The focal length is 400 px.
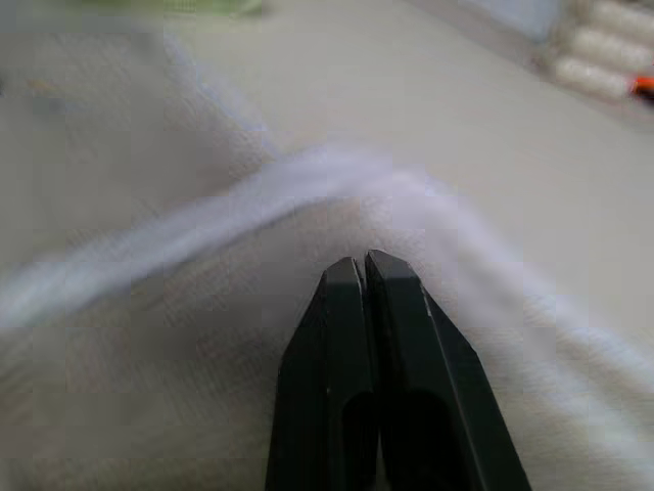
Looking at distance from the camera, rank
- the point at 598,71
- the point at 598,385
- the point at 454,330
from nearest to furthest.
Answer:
1. the point at 454,330
2. the point at 598,385
3. the point at 598,71

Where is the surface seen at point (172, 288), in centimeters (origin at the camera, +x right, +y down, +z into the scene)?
(-3.2, 0.9, 8.6)

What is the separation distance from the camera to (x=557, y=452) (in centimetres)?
7.9

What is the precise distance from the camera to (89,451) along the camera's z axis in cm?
6.8

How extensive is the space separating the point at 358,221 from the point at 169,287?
51 mm

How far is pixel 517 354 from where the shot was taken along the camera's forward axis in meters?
0.09

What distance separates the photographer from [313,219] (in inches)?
4.19

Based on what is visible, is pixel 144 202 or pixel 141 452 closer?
pixel 141 452

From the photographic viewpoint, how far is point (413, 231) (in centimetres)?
11.2

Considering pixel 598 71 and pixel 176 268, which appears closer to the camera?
pixel 176 268

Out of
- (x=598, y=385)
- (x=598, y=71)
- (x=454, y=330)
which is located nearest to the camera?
(x=454, y=330)

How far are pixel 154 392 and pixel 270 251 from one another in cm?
3.9

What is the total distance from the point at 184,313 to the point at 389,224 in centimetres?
5.8

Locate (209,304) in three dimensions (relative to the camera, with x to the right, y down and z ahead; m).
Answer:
(-0.024, 0.012, 0.085)

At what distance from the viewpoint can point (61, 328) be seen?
0.08 meters

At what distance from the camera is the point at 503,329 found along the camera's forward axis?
0.10 m

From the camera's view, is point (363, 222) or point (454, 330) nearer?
point (454, 330)

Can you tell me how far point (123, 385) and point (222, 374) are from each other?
0.02m

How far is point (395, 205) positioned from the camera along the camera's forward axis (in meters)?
0.12

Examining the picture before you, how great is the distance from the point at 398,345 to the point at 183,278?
50 mm

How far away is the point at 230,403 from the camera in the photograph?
7.4 cm

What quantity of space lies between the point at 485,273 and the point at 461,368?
0.05 m

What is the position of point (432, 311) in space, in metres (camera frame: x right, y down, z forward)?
(0.019, 0.011, 0.070)
